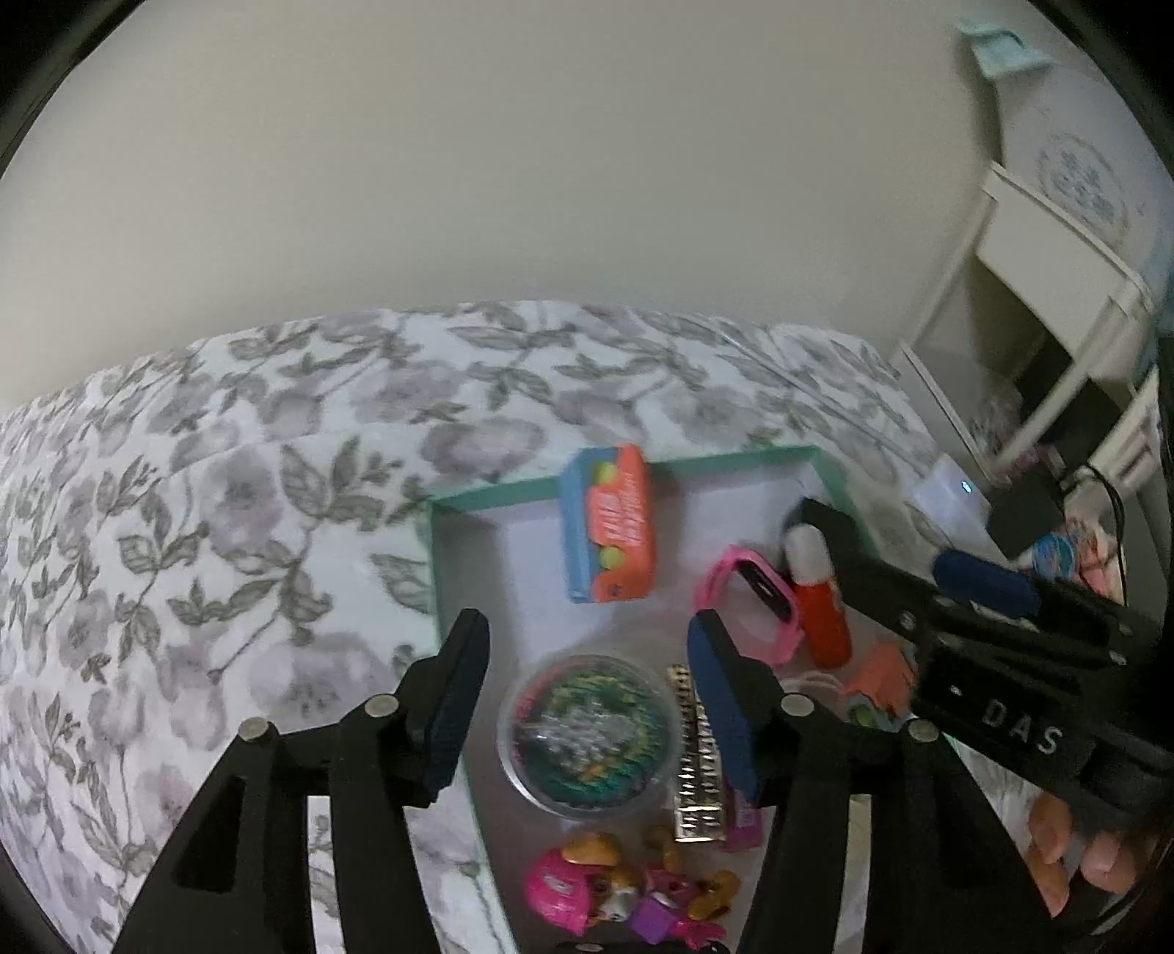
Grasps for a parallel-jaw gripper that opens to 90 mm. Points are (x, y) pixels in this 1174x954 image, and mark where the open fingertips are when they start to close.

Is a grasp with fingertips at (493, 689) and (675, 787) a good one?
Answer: Yes

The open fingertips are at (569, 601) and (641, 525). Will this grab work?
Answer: No

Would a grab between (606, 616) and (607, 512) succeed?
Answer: No

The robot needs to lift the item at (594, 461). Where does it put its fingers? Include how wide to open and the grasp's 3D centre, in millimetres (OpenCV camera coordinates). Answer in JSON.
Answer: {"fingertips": [[536, 546], [667, 536]], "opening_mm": 63, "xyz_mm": [9, 18, 211]}

